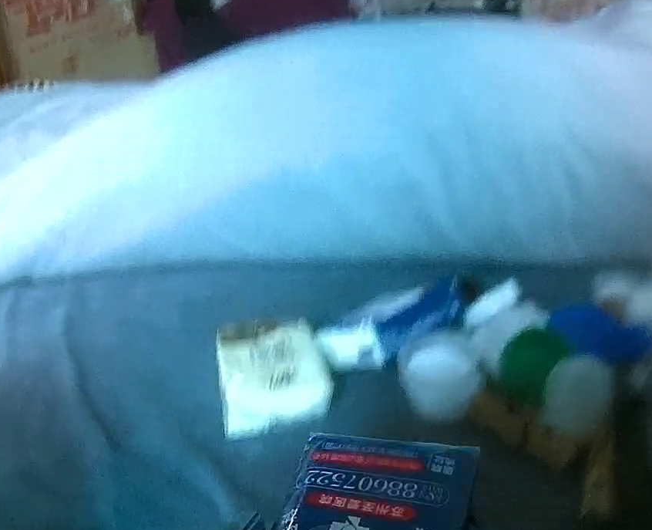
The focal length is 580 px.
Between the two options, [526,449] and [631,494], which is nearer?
[631,494]

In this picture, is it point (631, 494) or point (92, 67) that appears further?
point (92, 67)

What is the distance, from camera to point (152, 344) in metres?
0.382

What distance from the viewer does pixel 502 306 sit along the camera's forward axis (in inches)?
12.70

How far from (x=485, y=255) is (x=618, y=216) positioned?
0.381 ft

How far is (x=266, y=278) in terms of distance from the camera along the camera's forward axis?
0.458 meters

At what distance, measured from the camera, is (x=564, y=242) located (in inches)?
17.29

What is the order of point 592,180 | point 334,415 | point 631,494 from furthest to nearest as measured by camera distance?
point 592,180 → point 334,415 → point 631,494

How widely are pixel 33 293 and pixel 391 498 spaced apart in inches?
19.80

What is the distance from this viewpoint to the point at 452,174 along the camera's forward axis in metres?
0.455

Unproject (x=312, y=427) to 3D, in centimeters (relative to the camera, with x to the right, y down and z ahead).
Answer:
(-0.7, 7.9, 27.5)

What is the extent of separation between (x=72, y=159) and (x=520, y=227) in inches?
16.84

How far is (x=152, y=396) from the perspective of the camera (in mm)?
322

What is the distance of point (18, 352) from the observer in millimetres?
415

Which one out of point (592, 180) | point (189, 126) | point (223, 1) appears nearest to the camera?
point (592, 180)

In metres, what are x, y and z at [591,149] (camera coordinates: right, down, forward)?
(0.211, -0.102, 0.431)

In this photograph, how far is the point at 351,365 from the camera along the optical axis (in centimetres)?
31.2

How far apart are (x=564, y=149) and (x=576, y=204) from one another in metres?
0.046

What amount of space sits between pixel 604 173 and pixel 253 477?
35.7 centimetres

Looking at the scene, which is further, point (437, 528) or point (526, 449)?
point (526, 449)

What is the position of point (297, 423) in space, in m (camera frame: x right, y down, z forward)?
(-0.014, 0.078, 0.278)

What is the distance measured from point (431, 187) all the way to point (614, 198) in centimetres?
14.9

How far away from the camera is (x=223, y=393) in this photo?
28.7cm
